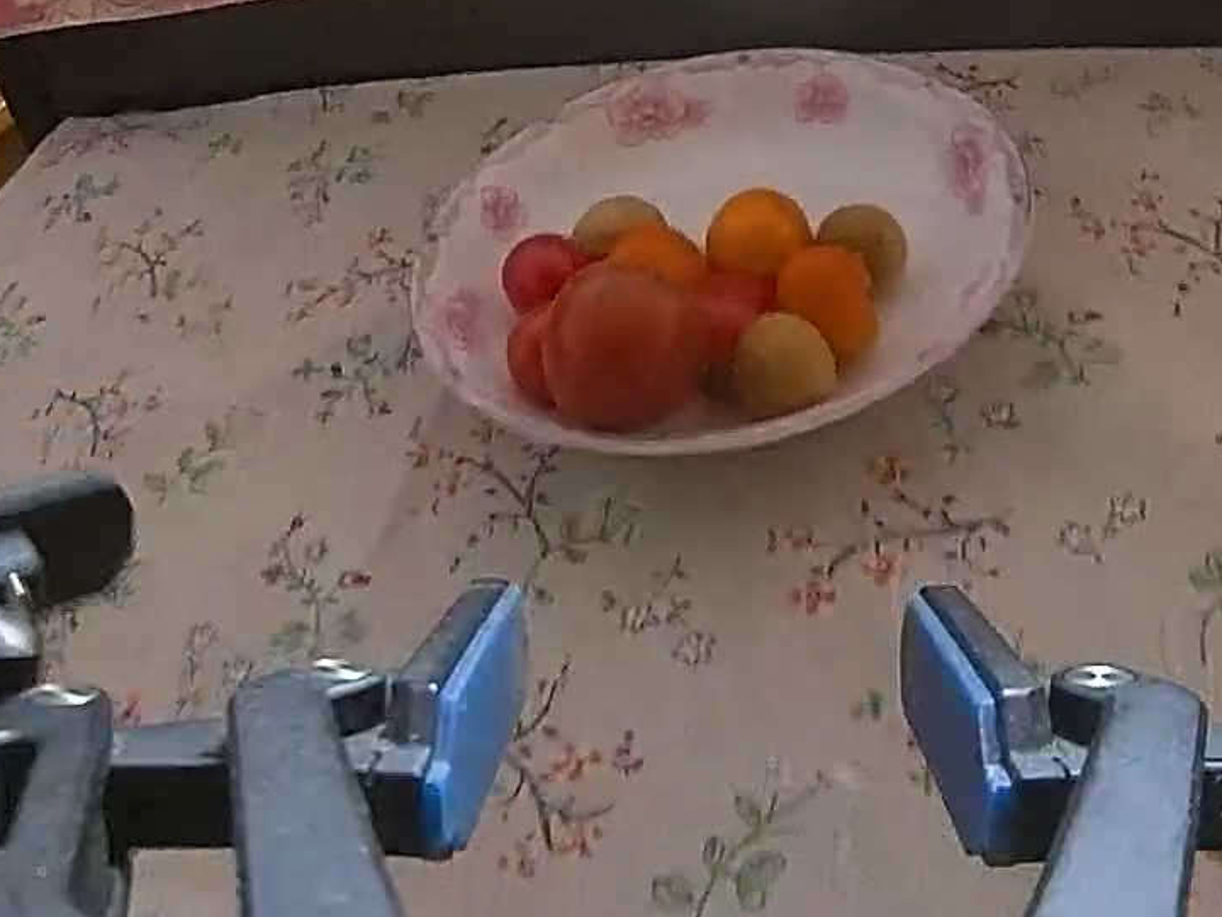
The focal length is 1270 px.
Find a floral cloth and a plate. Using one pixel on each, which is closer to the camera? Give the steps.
Floral cloth: at (1210, 454), depth: about 30.4 cm
Plate: at (825, 131), depth: about 42.4 cm
Depths: 30.4 < 42.4
Closer to the camera: floral cloth
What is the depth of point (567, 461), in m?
0.35
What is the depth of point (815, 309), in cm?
33.6
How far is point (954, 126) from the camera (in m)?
0.39
